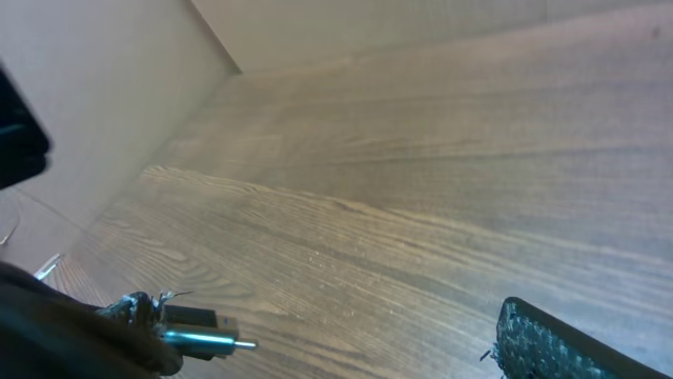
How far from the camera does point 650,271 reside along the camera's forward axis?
0.262 metres

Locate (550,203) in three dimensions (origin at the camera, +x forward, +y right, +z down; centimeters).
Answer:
(33.3, 21.3, 1.5)

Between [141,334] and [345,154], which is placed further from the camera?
[345,154]

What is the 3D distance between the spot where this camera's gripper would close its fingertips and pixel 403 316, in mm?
261

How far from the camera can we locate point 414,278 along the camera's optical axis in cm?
34.9

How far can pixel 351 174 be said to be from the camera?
50.1cm

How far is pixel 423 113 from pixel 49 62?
2.690ft

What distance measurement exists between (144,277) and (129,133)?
0.476 m

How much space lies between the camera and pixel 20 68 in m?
0.722

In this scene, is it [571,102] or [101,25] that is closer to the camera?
[571,102]

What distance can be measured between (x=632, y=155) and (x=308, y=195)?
1.246 feet

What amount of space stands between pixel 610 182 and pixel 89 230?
101.0 centimetres

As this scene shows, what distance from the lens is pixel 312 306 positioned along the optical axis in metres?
0.386

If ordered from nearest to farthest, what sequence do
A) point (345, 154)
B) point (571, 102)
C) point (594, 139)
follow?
point (594, 139) → point (571, 102) → point (345, 154)

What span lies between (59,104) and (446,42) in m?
0.853

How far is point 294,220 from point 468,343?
28.0 cm

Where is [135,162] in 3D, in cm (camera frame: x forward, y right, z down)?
(91.5, -53.5, -6.8)

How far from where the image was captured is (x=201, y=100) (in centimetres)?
102.0

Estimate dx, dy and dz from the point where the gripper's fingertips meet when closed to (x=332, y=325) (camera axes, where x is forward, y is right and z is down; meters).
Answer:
(0.264, -0.001, 0.110)

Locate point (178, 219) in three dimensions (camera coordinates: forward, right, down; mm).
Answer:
(658, -300, 61)

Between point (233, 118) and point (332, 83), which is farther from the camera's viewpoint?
point (233, 118)

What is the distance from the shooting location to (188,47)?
96.5 cm

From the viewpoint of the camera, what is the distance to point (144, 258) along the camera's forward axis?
0.623m

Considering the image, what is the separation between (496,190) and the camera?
0.370 metres

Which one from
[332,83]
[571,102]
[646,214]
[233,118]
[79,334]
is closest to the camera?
[79,334]

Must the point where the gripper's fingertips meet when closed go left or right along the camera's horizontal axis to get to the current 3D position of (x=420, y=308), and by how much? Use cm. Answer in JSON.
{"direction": "right", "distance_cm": 8.3}

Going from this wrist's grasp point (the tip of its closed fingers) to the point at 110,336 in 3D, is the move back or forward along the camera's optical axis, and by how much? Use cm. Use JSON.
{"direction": "back", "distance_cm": 2.3}
